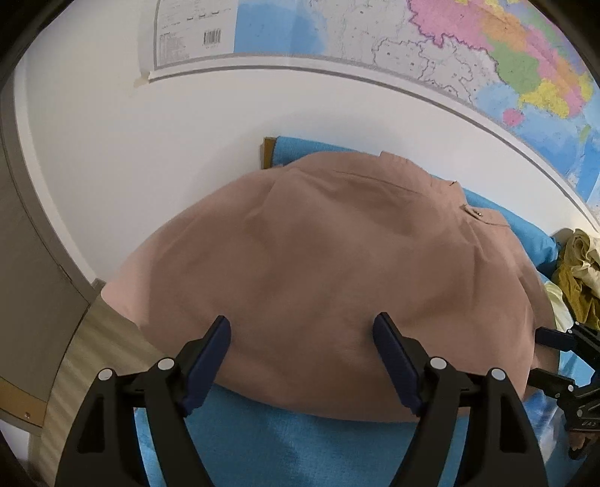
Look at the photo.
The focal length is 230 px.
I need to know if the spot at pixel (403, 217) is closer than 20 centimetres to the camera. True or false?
true
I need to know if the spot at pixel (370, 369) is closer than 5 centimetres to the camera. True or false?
false
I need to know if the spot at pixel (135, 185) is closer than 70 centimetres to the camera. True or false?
true
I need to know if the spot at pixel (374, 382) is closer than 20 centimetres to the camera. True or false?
true
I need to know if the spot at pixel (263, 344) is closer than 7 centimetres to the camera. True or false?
false
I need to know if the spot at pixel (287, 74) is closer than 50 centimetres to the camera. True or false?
true
